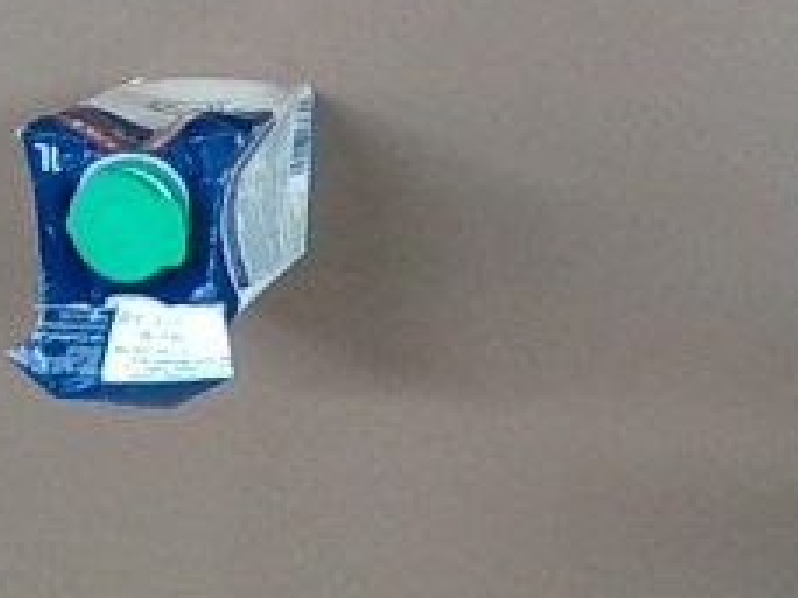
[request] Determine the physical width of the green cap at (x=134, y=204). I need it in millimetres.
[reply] 33mm wide.
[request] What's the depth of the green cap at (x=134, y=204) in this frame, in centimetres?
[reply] I'd estimate 36.3cm.
